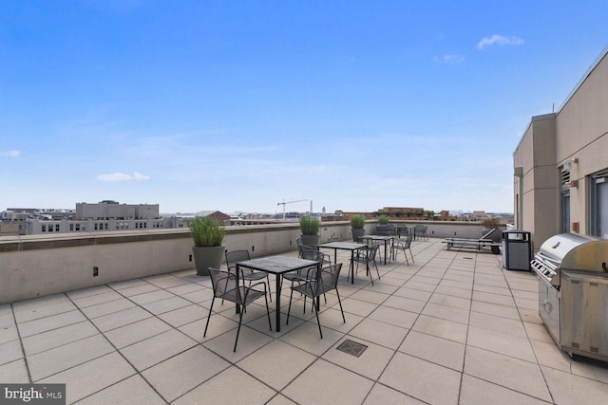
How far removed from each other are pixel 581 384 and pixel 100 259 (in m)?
6.45

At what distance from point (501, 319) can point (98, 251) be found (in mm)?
6483

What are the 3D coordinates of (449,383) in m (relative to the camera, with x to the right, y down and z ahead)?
(1.13, 1.40, 1.90)

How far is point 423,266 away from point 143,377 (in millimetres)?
6115

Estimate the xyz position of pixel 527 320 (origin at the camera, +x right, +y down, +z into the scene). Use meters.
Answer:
(2.86, 1.50, 3.13)

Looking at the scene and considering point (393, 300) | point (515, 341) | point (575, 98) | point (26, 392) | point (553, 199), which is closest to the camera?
point (26, 392)

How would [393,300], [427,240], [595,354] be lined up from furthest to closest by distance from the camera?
1. [427,240]
2. [393,300]
3. [595,354]

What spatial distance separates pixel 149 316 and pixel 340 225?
864 centimetres

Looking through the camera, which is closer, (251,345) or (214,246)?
(251,345)

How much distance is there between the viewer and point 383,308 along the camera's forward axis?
3479mm

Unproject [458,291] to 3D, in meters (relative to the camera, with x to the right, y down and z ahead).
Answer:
(2.72, 1.57, 4.32)

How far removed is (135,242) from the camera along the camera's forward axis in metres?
4.92

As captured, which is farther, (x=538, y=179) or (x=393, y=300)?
(x=538, y=179)

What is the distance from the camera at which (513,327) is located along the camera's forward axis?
2.93 m

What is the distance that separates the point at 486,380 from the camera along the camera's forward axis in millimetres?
1938

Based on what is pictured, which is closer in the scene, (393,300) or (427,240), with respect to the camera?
(393,300)

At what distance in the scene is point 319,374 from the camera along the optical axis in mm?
1999

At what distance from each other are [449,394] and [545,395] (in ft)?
2.26

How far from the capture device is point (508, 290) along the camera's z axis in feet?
14.5

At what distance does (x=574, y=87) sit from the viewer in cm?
478

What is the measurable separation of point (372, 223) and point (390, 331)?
1086 centimetres

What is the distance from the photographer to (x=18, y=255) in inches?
148

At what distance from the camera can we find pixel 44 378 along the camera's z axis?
1911 mm
